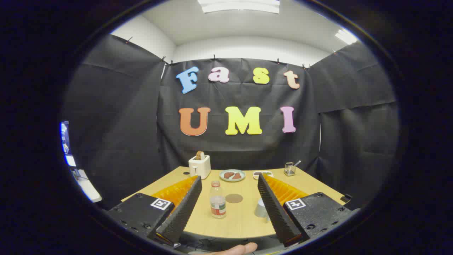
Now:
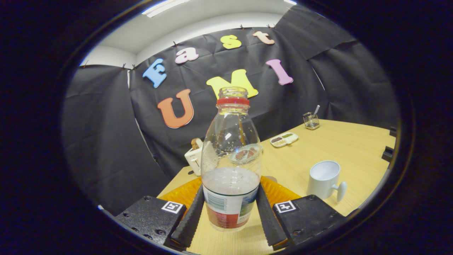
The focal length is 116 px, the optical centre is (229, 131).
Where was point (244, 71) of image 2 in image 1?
[259, 109]
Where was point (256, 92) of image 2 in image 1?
[260, 131]
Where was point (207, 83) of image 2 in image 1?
[226, 109]
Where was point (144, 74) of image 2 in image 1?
[178, 76]
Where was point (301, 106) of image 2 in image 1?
[291, 154]
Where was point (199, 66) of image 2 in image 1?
[225, 90]
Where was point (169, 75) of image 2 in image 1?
[198, 88]
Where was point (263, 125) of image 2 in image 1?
[254, 159]
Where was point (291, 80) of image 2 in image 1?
[294, 130]
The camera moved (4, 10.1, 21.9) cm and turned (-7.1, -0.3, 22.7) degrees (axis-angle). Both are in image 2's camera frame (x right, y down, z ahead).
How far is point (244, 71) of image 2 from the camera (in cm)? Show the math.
Same point in image 1: (259, 109)
Lens distortion: too large to triangulate
Depth by eye ≈ 84.4 cm
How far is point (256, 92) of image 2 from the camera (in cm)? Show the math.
Same point in image 1: (260, 131)
Lens distortion: too large to triangulate
Depth by eye ≈ 85.1 cm
